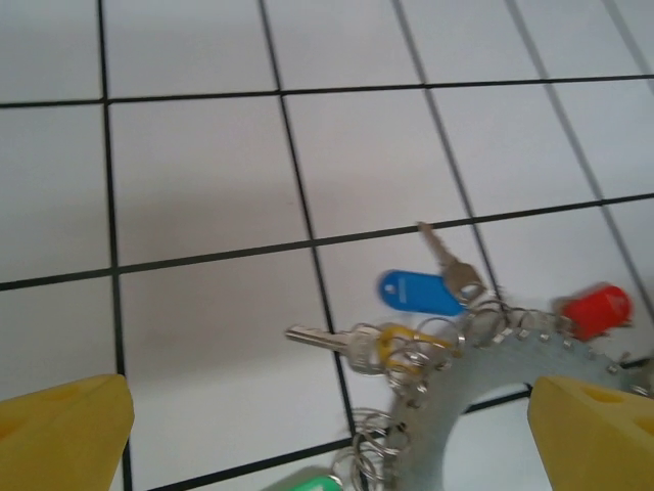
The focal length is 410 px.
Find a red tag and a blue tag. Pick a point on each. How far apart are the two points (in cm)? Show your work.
Red tag: pixel (603, 309), depth ≈ 23.2 cm
Blue tag: pixel (405, 291), depth ≈ 21.9 cm
Gap in the image plane ≈ 11.9 cm
Depth gap = 23.2 − 21.9 = 1.3 cm
Straight-line distance = √(gap in the image plane² + depth gap²) = √(11.9² + 1.3²) = 12.0 cm
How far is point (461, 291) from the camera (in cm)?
22.6
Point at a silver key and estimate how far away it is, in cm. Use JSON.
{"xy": [462, 280], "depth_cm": 22.8}
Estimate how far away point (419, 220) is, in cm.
23.7
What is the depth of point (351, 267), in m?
0.22
